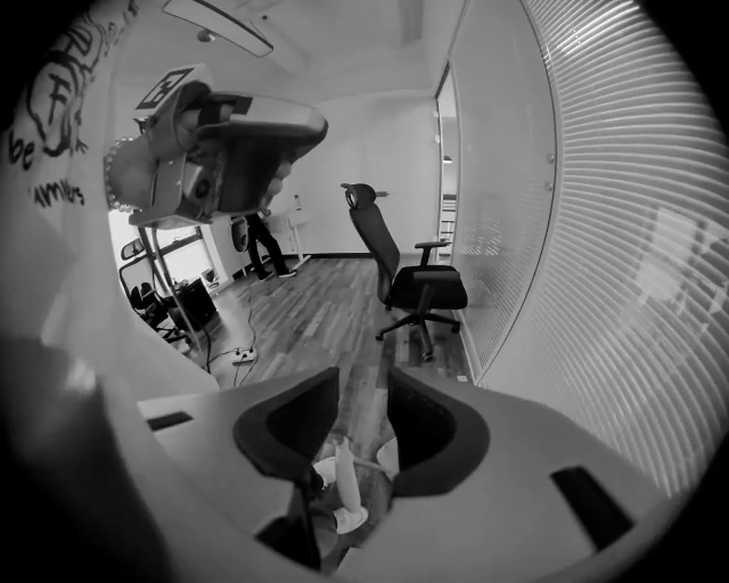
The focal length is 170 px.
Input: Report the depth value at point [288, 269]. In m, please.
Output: 2.73 m
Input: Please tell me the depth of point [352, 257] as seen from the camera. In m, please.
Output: 3.06 m
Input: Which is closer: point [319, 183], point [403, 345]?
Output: point [403, 345]
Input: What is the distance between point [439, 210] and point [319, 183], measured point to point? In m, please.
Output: 1.89 m
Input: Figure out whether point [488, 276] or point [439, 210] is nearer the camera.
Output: point [488, 276]
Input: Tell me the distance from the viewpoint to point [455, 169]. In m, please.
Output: 2.01 m
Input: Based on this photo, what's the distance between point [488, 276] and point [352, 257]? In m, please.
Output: 2.39 m
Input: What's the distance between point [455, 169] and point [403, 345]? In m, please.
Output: 2.50 m
